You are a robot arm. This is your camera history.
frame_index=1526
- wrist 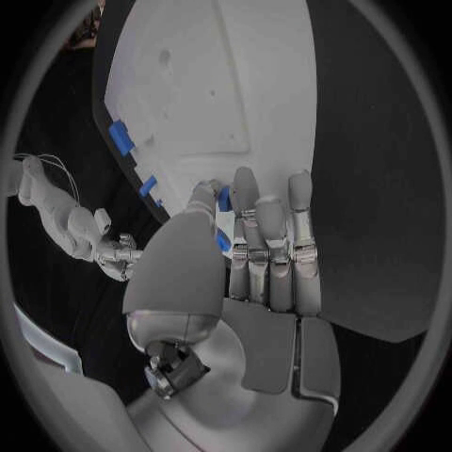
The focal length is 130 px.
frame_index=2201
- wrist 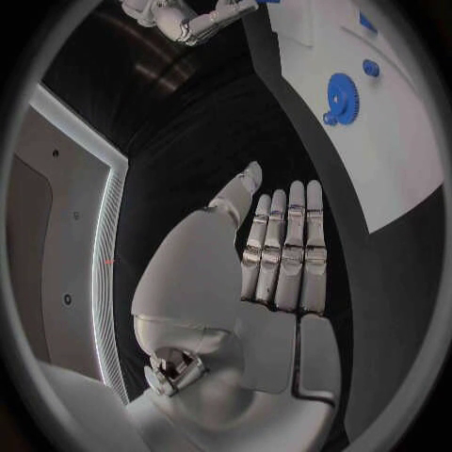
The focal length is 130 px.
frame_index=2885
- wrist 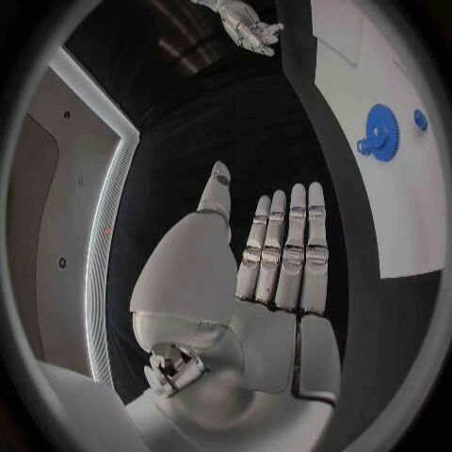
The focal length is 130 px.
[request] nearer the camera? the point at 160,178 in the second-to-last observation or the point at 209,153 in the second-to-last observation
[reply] Closer: the point at 209,153 in the second-to-last observation
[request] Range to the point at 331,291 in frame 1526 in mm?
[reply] About 172mm.
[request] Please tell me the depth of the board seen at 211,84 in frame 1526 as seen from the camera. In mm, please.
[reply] Its depth is about 70mm.
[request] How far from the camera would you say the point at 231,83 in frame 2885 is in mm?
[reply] 1038mm, roughly.
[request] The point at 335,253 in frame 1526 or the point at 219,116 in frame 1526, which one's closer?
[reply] Closer: the point at 219,116 in frame 1526
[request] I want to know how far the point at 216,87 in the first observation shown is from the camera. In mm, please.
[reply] The camera is 70mm from the point at 216,87 in the first observation shown.
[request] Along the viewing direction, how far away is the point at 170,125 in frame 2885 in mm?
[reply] Its depth is about 1209mm.
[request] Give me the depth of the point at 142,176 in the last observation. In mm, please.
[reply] Looks like 1176mm.
